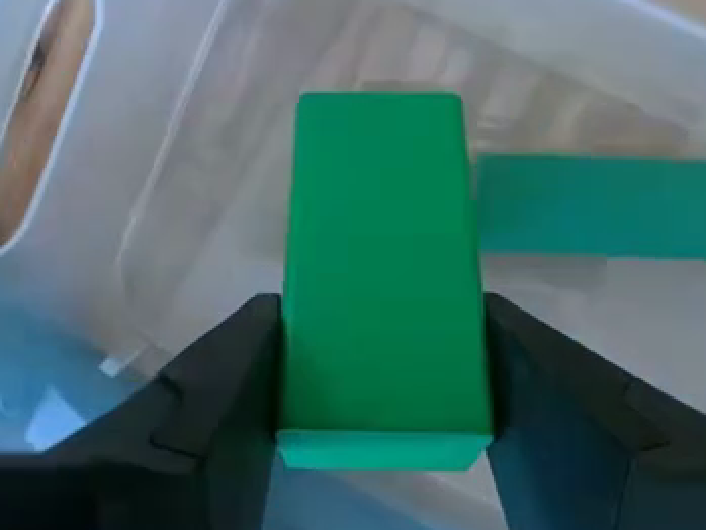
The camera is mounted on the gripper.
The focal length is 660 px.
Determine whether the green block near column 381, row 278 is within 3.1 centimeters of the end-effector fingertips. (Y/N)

Y

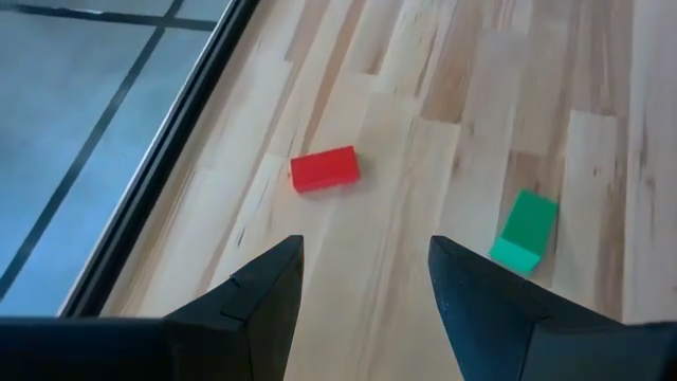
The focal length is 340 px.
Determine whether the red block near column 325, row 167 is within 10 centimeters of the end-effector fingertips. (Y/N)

N

